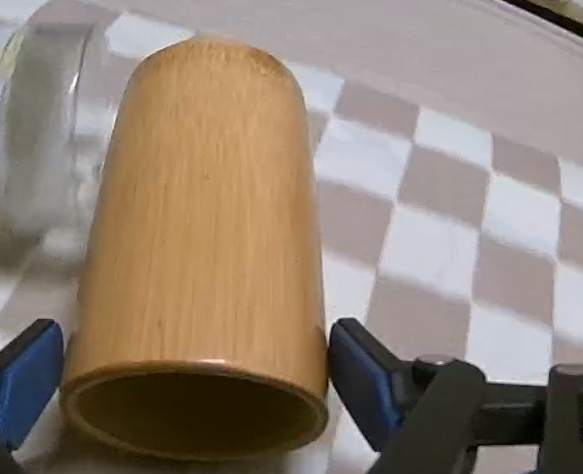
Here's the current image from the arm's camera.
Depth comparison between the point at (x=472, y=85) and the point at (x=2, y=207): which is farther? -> point at (x=472, y=85)
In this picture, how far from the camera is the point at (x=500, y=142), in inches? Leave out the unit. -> 12.1
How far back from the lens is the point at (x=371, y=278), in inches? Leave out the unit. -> 9.5
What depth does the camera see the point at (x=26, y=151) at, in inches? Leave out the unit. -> 6.7
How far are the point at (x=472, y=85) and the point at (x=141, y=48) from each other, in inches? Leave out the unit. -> 9.0
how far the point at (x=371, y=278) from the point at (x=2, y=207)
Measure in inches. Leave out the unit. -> 5.4
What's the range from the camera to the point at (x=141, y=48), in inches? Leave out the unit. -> 11.5
